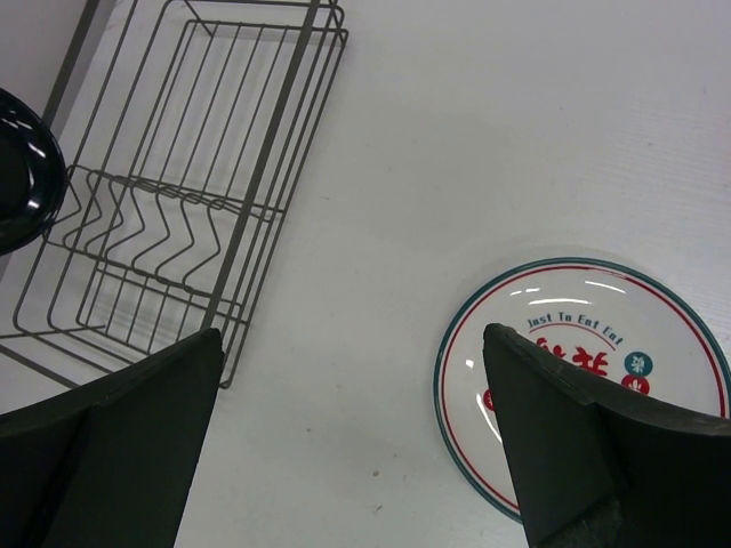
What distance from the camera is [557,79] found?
387mm

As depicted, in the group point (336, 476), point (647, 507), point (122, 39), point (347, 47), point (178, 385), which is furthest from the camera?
point (122, 39)

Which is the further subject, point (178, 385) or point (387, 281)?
point (387, 281)

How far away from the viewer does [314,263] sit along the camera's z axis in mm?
427

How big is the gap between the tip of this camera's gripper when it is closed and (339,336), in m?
0.26

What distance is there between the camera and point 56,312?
51.7 cm

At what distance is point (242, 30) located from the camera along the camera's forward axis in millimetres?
507

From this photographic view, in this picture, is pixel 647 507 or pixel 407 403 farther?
pixel 407 403

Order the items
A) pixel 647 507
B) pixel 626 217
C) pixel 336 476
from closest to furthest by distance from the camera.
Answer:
pixel 647 507 → pixel 626 217 → pixel 336 476

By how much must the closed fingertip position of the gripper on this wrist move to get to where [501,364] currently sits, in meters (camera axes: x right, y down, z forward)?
(0.043, 0.006, -0.022)

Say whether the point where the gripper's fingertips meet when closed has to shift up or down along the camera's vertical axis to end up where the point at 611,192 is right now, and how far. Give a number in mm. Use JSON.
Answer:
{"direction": "up", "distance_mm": 87}

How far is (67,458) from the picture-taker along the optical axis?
73mm

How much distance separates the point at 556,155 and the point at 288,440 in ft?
1.11

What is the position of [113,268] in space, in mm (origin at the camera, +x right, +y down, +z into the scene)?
(-284, -9, 501)

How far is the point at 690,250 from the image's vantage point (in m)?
0.33

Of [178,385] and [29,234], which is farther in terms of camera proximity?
[29,234]

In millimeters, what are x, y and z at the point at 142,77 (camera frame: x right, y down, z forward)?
(-274, -243, 543)

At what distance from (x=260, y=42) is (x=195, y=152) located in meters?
0.14

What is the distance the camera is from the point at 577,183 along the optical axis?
14.45 inches

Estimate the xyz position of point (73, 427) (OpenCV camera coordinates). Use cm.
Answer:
(-4.9, 2.5, 7.5)

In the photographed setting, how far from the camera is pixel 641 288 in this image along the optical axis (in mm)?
324

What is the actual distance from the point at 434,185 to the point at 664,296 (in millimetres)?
198

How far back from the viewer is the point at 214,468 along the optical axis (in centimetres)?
42.0

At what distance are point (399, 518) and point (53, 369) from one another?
416mm

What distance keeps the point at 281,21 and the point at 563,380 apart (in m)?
0.52

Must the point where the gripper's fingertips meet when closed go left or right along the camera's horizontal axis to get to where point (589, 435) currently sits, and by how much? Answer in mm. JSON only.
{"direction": "right", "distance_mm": 43}

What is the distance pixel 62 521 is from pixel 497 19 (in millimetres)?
473
